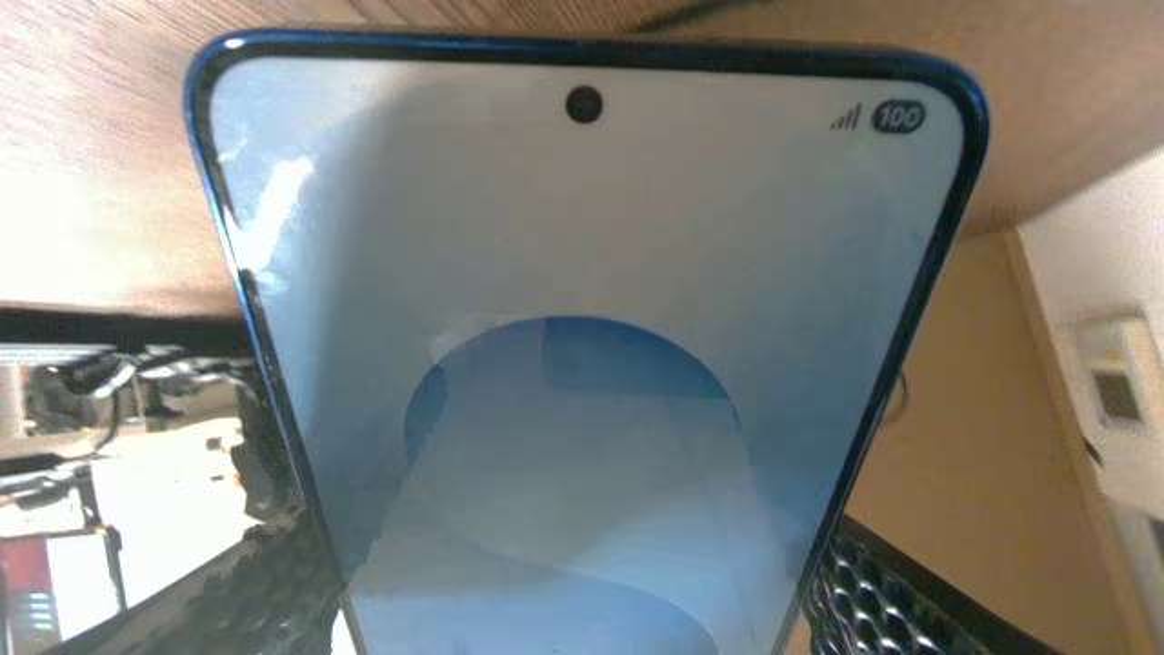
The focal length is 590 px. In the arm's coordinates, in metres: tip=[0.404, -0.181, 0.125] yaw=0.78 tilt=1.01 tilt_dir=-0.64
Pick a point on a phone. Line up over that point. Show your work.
Phone: pixel (588, 244)
Spot straight below the gripper: (576, 538)
Error right in the picture ≈ 0.010 m
Error up in the picture ≈ 0.038 m
Picture right, in the arm's axes = (cos(yaw), sin(yaw)) = (cos(0.78), sin(0.78)) = (0.711, 0.703)
Picture up, in the arm's axes = (-sin(yaw), cos(yaw)) = (-0.703, 0.711)
Move = error right * picture right + error up * picture up = 0.010 * (0.711, 0.703) + 0.038 * (-0.703, 0.711) = (-0.020, 0.034) m
Target = tip + move = (0.404, -0.181) + (-0.020, 0.034) = (0.384, -0.147) m
Length of the move = sqrt((-0.020)^2 + 0.034^2) = 0.039 m
Lined up to begin with (within 0.02 m)? 0.039 >= 0.02, so no
